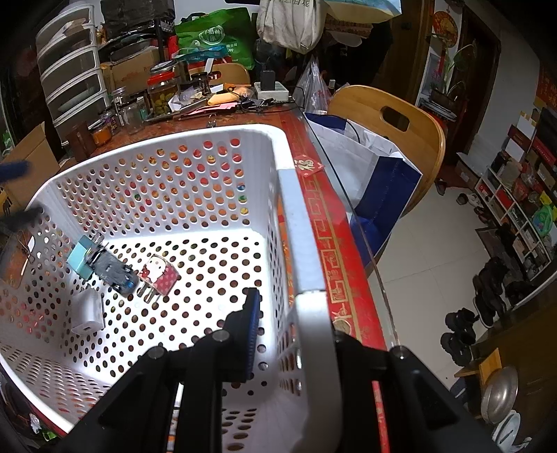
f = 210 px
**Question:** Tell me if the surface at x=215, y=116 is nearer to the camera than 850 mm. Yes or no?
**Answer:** yes

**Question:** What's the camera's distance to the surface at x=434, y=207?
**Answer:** 145.0 cm

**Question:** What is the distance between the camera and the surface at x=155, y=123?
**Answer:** 50.1 cm

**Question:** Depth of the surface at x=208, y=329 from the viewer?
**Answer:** 17.3 cm

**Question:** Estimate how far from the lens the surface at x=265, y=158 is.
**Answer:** 16.2 cm

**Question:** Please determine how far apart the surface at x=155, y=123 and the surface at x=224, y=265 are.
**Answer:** 56.9 cm

